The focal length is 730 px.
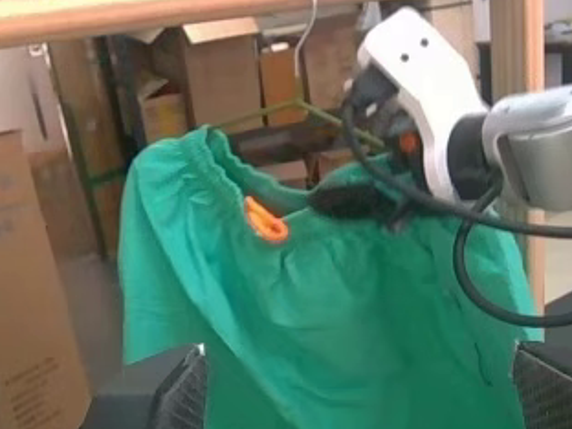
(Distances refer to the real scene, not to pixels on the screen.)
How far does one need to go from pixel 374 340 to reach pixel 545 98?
0.625 ft

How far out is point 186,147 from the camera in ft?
1.586

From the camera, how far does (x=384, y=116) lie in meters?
0.398

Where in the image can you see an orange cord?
(261,217)

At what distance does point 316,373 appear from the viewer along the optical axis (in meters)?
0.473

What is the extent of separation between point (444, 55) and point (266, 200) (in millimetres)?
147

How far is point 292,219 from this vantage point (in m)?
0.461

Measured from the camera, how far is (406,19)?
400 mm

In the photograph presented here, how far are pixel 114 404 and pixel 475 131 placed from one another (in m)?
0.321

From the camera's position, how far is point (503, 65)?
556mm

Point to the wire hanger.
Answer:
[299,99]

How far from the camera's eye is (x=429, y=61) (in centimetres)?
39.1

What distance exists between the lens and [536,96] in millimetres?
360

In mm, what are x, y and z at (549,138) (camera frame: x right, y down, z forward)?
(119, -34, 331)

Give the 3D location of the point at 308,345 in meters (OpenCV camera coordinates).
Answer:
(0.015, 0.086, 0.465)

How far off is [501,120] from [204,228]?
0.206 meters
